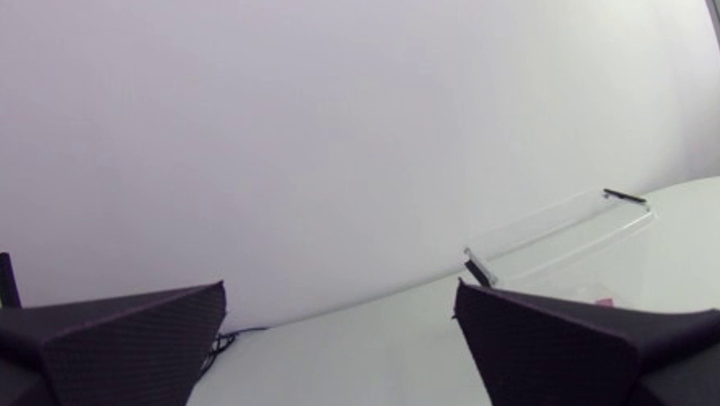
**Question:** Find the depth of the surface at (440, 279). A rough figure will do.
**Answer:** 86 centimetres

**Question:** Where along the depth axis is the surface at (369, 130), counting from the camera? A rough figure will do.
**Answer:** 79 centimetres

**Question:** distance from the surface at (149, 398) to the surface at (508, 288)? A rough figure will do.
**Answer:** 43 centimetres

**Question:** Estimate the distance between the camera and the surface at (34, 149). A rough figure will do.
**Answer:** 74 centimetres

**Question:** distance the surface at (440, 279) and the surface at (34, 149)
A rough figure will do.
**Answer:** 118 centimetres

**Question:** Measure the surface at (377, 264) to the surface at (59, 33), straight line. A rough figure will do.
**Answer:** 108 centimetres

